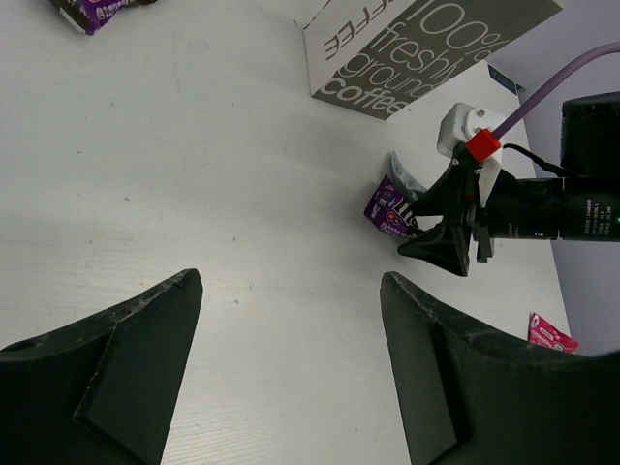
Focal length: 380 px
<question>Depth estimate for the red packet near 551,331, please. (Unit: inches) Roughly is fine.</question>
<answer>24</answer>
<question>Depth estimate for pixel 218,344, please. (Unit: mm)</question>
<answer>306</answer>
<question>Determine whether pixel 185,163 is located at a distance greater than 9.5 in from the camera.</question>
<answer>Yes</answer>
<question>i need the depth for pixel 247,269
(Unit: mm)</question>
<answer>338</answer>
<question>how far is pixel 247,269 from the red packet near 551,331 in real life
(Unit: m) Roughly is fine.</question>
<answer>0.55</answer>
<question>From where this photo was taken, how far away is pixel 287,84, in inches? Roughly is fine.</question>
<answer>17</answer>
